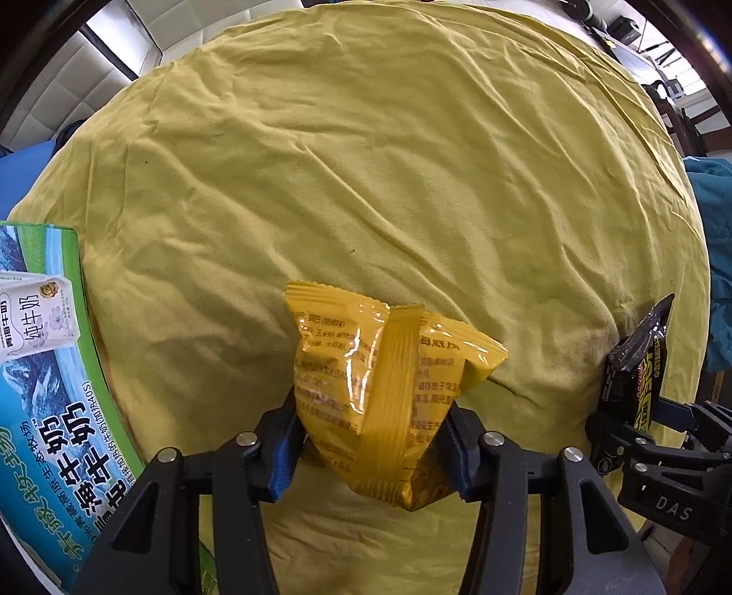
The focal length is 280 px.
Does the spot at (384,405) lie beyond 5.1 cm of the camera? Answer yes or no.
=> Yes.
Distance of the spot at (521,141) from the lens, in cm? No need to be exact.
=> 10 cm.
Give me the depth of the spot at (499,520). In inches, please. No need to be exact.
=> 2 in.
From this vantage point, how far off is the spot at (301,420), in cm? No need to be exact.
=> 8 cm.
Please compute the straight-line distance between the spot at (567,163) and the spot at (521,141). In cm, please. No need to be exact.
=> 3 cm.
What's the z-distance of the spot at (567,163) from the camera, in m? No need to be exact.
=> 0.10 m.
